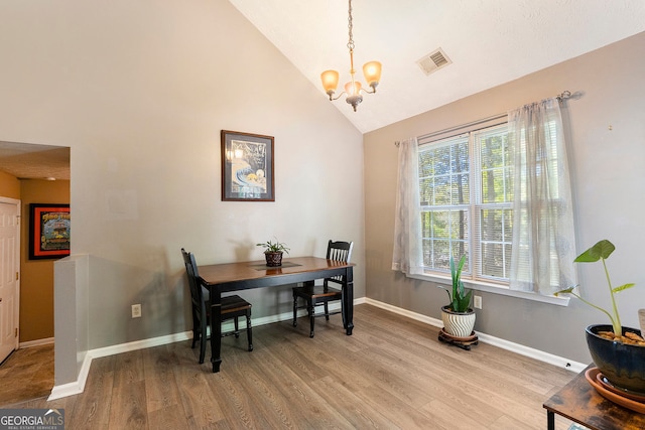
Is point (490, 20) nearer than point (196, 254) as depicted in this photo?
Yes

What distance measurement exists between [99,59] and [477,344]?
4512 mm

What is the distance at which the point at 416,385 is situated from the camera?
224 cm

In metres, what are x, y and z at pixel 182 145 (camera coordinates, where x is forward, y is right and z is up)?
(3.16, -1.47, 0.73)

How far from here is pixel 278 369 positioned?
2.50 metres

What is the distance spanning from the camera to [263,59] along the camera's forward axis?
3.65 metres

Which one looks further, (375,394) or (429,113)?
(429,113)

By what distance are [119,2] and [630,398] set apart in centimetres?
444

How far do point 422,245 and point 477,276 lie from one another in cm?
71

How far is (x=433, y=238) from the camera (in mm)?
3568

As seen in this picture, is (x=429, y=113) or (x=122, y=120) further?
(x=429, y=113)

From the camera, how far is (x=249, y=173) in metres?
3.52

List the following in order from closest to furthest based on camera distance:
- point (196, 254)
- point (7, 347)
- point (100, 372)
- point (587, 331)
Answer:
point (587, 331), point (100, 372), point (196, 254), point (7, 347)

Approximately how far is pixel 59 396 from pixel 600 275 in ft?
13.4

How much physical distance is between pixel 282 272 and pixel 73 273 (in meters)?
1.58

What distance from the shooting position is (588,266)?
92.9 inches

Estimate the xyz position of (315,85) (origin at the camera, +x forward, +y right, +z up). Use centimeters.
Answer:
(401, -9, 174)

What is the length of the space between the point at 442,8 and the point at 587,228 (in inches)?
85.4

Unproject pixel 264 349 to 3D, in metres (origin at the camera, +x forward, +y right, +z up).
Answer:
(2.87, -0.56, -1.29)

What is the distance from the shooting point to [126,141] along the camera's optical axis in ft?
9.51

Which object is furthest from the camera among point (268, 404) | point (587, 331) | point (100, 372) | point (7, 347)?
point (7, 347)

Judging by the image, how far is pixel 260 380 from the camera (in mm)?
2332

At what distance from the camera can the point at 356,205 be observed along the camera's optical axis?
4414mm
